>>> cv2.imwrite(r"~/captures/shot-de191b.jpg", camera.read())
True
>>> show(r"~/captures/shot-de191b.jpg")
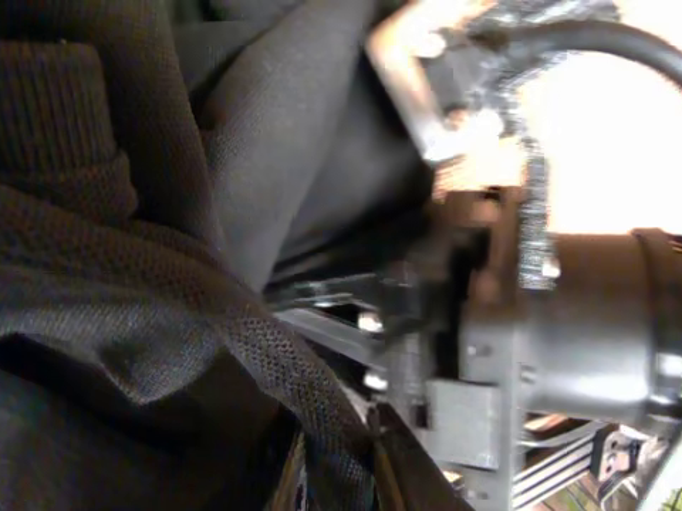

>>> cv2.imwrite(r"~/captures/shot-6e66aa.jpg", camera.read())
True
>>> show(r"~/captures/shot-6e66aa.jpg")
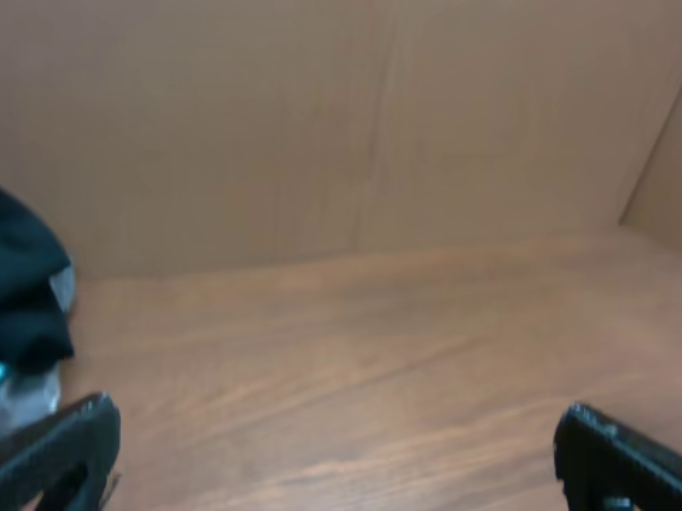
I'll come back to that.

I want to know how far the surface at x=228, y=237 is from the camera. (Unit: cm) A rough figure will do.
70 centimetres
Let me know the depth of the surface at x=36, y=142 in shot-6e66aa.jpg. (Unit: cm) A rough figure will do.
53 centimetres
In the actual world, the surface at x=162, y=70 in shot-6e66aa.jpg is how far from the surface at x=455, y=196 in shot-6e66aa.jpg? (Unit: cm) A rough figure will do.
52 centimetres
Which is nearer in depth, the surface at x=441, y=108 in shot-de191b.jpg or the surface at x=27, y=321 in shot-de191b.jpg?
the surface at x=27, y=321 in shot-de191b.jpg
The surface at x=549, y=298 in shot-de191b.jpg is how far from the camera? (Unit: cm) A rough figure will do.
12 centimetres
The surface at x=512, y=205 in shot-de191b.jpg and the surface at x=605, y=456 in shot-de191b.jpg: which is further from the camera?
the surface at x=605, y=456 in shot-de191b.jpg
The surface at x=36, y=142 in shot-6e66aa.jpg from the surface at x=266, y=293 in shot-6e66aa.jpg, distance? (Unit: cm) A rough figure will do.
34 centimetres
